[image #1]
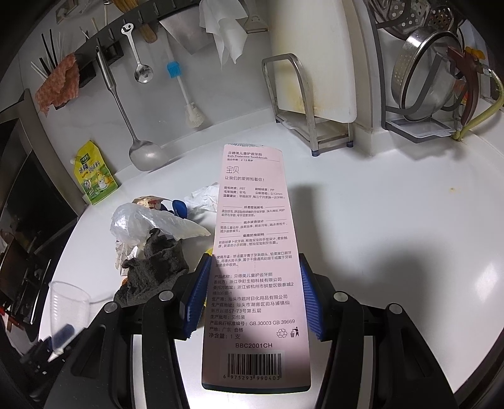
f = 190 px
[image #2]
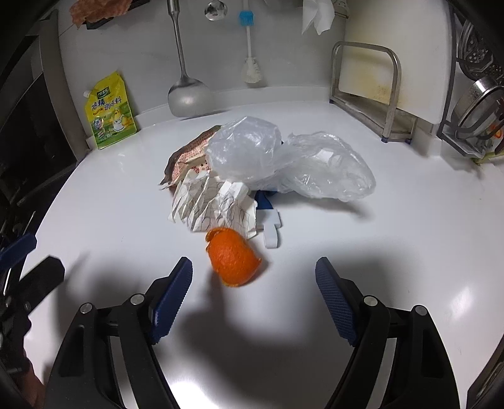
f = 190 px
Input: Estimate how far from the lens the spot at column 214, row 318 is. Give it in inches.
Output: 4.6in
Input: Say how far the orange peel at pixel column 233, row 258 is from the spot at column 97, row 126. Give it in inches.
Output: 19.4in
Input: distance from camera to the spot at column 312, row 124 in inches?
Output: 12.0in
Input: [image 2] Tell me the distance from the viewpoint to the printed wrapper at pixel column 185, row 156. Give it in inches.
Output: 7.3in
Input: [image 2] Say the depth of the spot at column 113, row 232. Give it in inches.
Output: 6.9in
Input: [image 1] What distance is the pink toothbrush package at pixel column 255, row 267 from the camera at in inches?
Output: 4.4in
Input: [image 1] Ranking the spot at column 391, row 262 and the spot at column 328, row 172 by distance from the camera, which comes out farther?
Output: the spot at column 328, row 172
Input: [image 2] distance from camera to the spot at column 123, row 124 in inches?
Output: 13.8in
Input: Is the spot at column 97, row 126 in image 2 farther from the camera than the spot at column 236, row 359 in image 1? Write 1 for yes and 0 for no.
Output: 1
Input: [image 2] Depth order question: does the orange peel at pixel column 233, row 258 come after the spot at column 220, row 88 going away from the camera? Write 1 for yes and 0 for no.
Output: 0
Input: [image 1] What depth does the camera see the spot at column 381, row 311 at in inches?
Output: 2.6in
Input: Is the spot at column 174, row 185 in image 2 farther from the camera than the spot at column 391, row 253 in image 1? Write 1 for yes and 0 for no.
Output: 1
